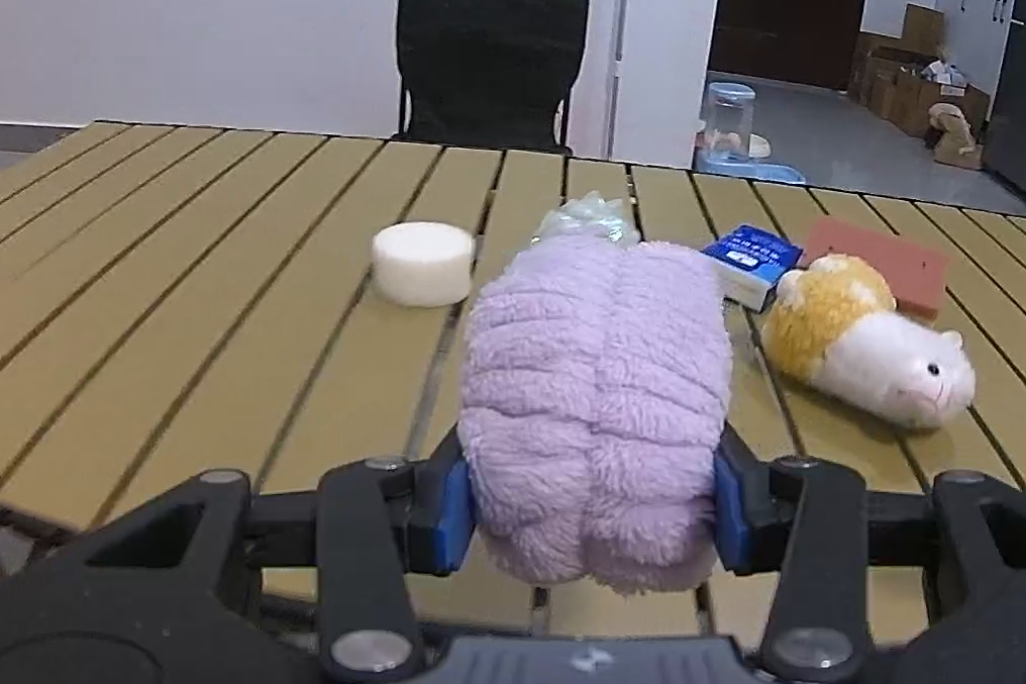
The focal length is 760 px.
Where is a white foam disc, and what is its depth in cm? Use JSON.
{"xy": [423, 261], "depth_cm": 42.4}
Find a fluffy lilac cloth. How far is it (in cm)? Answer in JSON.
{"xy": [595, 400], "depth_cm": 12.5}
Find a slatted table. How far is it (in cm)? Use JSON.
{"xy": [145, 279], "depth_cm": 41.4}
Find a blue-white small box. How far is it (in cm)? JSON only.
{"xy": [751, 261], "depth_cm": 47.7}
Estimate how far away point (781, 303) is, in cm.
39.1
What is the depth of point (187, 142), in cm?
66.4
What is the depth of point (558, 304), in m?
0.134
